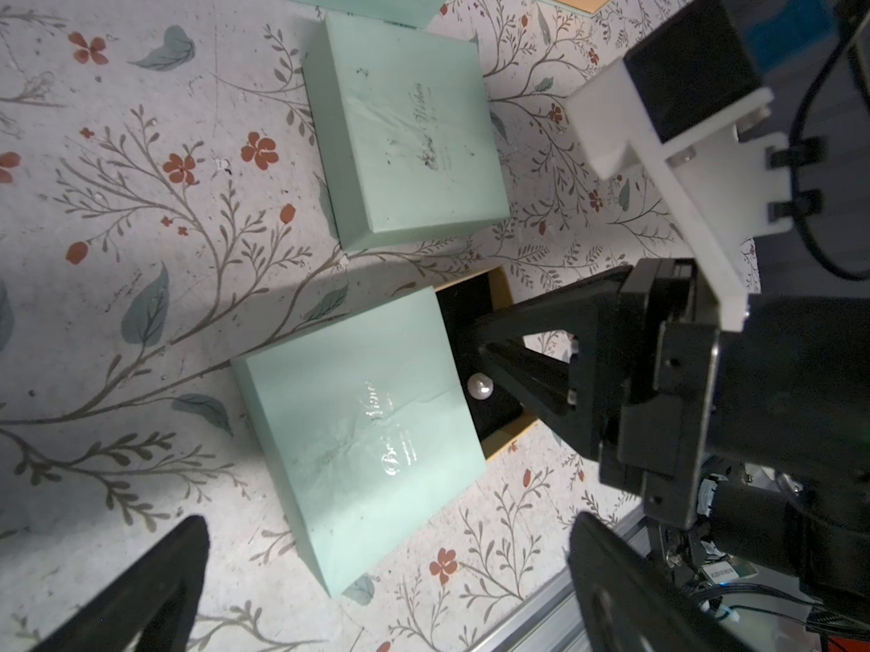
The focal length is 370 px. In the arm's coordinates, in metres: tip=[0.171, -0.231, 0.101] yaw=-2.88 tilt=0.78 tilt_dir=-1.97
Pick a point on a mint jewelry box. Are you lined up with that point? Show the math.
Mint jewelry box: pixel (362, 429)
Where the gripper would land if it went straight down: (316, 483)
Offset right in the image ≈ 0.019 m
Offset up in the image ≈ 0.017 m
Image right, in the arm's axes = (cos(yaw), sin(yaw)) = (cos(-2.88), sin(-2.88)) = (-0.966, -0.259)
Image up, in the arm's axes = (-sin(yaw), cos(yaw)) = (0.259, -0.966)
Move = offset right · image right + offset up · image up = 0.019 · (-0.966, -0.259) + 0.017 · (0.259, -0.966) = (-0.014, -0.021) m
Goal = tip + move = (0.171, -0.231) + (-0.014, -0.021) = (0.157, -0.252) m
Length of the move = √((-0.014)² + (-0.021)²) = 0.025 m
Lined up (within 0.02 m)? 0.025 ≥ 0.02, so no
